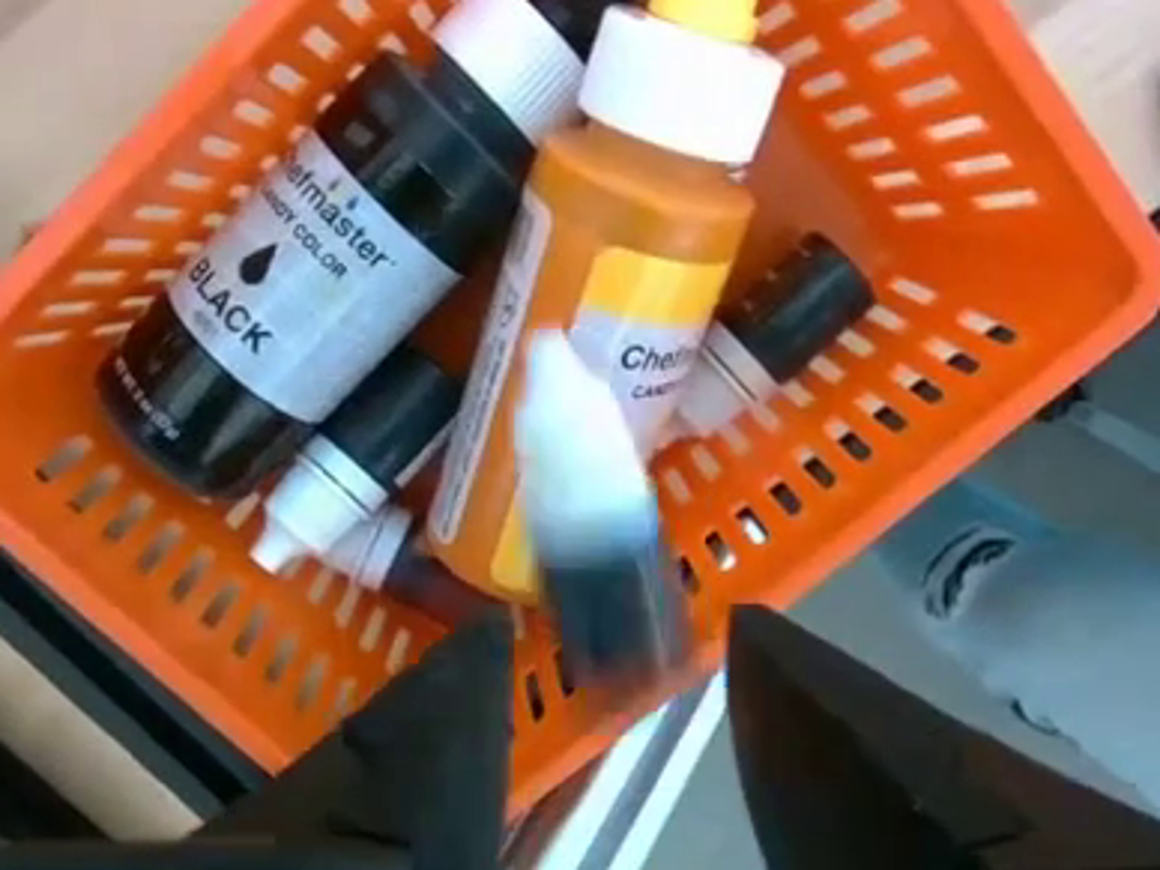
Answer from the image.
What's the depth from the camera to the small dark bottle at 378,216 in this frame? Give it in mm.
About 156 millimetres.
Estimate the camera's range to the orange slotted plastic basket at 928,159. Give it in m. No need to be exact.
It's roughly 0.17 metres from the lens.
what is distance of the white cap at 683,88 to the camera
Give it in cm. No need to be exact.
About 14 centimetres.
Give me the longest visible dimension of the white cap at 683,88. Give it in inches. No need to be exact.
close to 1 inch
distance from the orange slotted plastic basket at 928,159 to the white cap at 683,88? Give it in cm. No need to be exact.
About 5 centimetres, straight-line.
